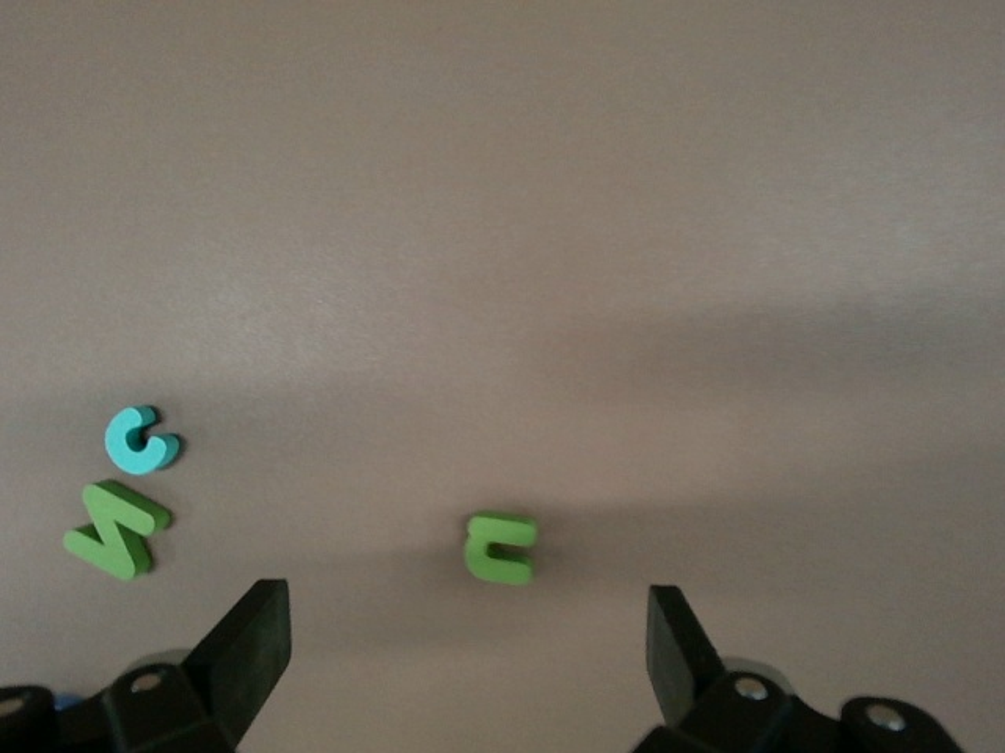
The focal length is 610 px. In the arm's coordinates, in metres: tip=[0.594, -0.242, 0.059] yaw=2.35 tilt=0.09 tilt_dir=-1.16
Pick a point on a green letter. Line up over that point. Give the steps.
Green letter: at (501, 556)
Where the gripper would land: (493, 543)
Offset right in the picture ~ 0.003 m
Offset up in the picture ~ -0.006 m
Picture right, in the arm's axes = (cos(yaw), sin(yaw)) = (cos(2.35), sin(2.35)) = (-0.703, 0.711)
Picture up, in the arm's axes = (-sin(yaw), cos(yaw)) = (-0.711, -0.703)
Move = offset right * picture right + offset up * picture up = 0.003 * (-0.703, 0.711) + (-0.006) * (-0.711, -0.703) = (0.002, 0.006) m
Goal = tip + move = (0.594, -0.242) + (0.002, 0.006) = (0.596, -0.236) m
Distance to move = sqrt(0.002**2 + 0.006**2) = 0.006 m
Already lined up (within 0.02 m)? 0.006 < 0.02, so yes
